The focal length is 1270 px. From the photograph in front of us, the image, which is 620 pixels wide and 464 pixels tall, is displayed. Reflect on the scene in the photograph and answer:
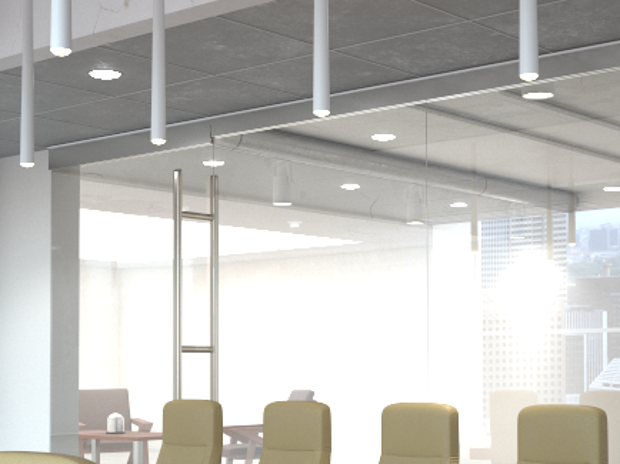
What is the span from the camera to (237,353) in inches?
371

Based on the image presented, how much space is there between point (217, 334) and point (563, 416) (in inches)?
173

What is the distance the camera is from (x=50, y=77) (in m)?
8.49

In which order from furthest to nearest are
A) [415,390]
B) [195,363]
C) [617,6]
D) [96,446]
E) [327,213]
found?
1. [96,446]
2. [195,363]
3. [327,213]
4. [415,390]
5. [617,6]

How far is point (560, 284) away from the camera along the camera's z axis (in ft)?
25.1

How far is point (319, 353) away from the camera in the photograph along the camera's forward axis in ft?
29.2

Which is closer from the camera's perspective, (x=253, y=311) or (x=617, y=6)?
(x=617, y=6)

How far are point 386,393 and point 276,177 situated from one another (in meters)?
1.85

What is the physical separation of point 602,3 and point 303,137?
2.93 meters

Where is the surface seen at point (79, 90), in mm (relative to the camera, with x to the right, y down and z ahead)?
(-1586, -969, 8869)

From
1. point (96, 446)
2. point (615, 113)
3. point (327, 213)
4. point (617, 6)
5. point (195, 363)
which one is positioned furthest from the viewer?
point (96, 446)

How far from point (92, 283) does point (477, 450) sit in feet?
13.2

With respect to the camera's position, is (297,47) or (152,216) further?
(152,216)

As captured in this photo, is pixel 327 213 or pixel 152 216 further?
pixel 152 216

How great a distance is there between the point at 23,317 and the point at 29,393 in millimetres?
671

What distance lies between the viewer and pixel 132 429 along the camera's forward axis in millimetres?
10131

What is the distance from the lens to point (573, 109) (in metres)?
7.71

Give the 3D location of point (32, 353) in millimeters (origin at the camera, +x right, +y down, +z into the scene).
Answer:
(-2424, 1064, 11111)

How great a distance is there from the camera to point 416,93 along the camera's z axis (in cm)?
848

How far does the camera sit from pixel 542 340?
25.3 ft

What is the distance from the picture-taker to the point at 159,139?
5.92 meters

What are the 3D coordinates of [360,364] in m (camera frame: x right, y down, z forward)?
(0.35, 0.91, 8.63)

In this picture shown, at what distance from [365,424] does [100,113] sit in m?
3.13
